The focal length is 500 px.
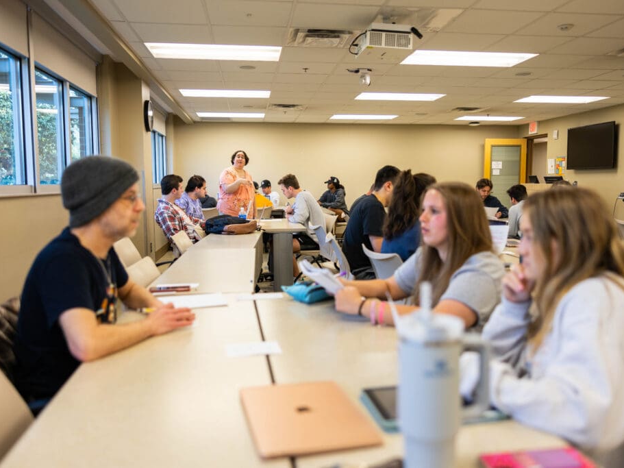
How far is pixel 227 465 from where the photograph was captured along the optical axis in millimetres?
911

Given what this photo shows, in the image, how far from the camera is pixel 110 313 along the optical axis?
5.87 feet

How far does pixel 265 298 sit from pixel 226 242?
231 cm

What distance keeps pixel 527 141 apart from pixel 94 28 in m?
10.7

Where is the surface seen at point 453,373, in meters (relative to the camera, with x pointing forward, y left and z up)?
(0.69, -0.19, -0.19)

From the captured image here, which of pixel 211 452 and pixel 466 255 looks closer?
pixel 211 452

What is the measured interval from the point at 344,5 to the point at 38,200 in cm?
318

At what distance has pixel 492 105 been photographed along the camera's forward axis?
365 inches

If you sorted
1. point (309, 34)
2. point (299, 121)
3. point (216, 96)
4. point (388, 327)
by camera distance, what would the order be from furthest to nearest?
1. point (299, 121)
2. point (216, 96)
3. point (309, 34)
4. point (388, 327)

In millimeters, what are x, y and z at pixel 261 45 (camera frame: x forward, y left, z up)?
(5289, 529, 1995)

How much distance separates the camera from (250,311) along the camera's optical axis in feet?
6.66

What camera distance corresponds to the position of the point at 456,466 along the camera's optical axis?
89 cm

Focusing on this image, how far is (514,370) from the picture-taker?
4.35 ft

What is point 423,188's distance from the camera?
3349 mm

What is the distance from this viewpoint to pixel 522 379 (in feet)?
3.51

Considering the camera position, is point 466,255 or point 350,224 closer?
point 466,255

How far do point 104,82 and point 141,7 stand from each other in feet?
8.13

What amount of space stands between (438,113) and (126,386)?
392 inches

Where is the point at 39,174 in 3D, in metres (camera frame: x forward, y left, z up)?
(4.62, 2.51, 0.55)

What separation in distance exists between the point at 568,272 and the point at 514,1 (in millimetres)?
3607

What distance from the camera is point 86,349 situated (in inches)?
56.3

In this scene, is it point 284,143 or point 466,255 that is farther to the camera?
point 284,143

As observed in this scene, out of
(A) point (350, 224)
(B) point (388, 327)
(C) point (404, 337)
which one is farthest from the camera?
(A) point (350, 224)
